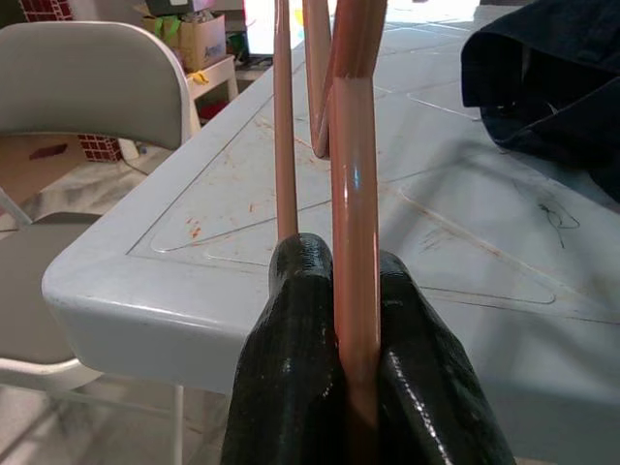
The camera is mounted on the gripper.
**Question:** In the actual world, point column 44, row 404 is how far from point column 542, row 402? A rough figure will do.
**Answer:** 107 centimeters

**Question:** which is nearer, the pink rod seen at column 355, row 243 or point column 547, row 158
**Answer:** the pink rod seen at column 355, row 243

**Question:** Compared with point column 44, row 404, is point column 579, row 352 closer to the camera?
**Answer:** yes

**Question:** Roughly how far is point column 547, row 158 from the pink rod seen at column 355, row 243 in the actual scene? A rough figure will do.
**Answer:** 25 centimeters

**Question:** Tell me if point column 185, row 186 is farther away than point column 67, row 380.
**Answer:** no

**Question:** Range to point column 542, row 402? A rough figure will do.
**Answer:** 13 centimeters

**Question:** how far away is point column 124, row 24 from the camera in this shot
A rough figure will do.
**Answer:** 63 centimeters

